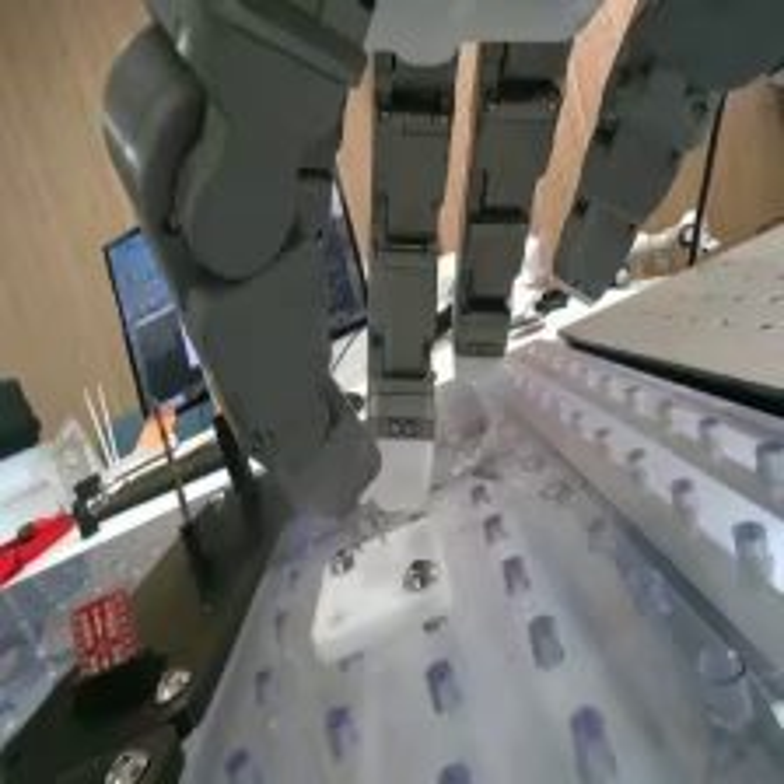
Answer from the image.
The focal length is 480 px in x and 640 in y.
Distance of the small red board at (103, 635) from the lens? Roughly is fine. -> 15 centimetres
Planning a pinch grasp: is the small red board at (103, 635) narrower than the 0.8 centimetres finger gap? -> No
